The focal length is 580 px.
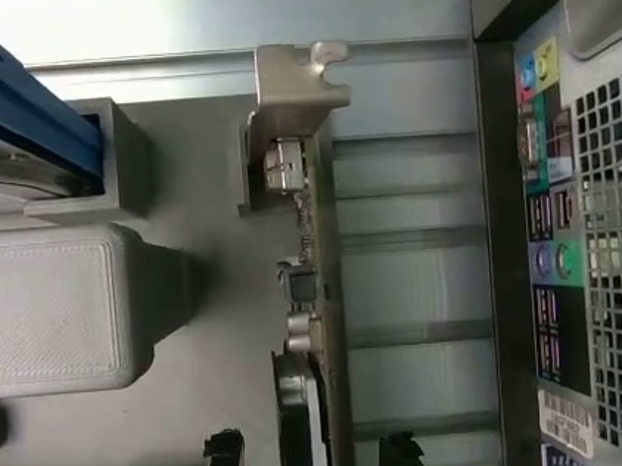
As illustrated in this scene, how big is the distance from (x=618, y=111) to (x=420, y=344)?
116mm

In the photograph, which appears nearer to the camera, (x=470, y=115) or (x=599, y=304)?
(x=599, y=304)

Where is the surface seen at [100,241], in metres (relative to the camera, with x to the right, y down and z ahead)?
(-0.035, 0.001, 0.095)

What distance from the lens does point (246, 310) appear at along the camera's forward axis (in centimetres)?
23.6

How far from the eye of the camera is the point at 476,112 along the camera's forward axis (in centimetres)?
25.1

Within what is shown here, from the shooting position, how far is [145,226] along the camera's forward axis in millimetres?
234

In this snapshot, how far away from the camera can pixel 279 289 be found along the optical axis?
0.24 meters

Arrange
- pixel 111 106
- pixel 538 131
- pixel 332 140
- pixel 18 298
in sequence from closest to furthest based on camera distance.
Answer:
pixel 18 298 → pixel 111 106 → pixel 538 131 → pixel 332 140

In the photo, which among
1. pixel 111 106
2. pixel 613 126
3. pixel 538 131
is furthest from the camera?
pixel 538 131

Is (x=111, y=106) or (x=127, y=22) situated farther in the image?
(x=127, y=22)

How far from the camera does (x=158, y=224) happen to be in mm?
234

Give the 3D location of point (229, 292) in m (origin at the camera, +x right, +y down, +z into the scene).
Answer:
(-0.034, 0.025, 0.236)

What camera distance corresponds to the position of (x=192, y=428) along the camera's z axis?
0.23 m

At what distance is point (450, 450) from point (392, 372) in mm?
41

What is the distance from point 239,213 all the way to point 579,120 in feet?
0.41

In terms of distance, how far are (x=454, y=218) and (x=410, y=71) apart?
0.211ft

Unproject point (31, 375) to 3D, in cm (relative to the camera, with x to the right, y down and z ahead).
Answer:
(-4.7, 2.4, 9.3)

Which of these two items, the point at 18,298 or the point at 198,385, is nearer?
the point at 18,298

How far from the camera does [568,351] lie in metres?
0.21

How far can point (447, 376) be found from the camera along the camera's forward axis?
0.24 metres

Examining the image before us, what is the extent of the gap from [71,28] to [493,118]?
176mm

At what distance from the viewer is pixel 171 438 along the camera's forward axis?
0.755 ft
